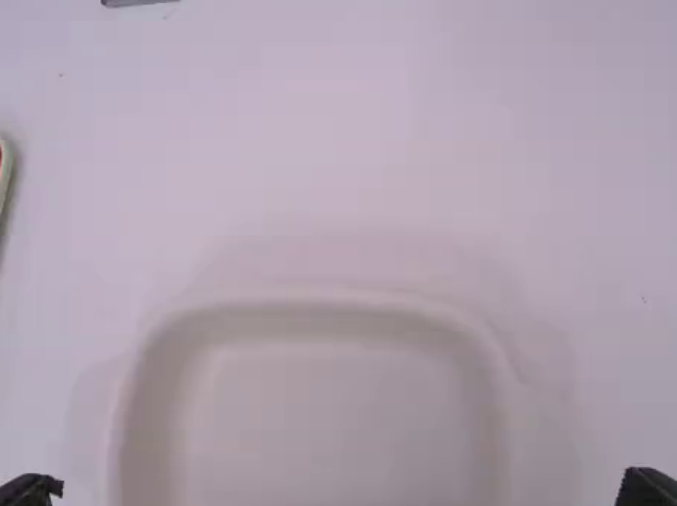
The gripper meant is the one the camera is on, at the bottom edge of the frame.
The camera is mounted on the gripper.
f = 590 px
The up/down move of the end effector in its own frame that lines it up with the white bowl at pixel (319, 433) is 12.7 cm down.
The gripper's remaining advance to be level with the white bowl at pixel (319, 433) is 17.1 cm.
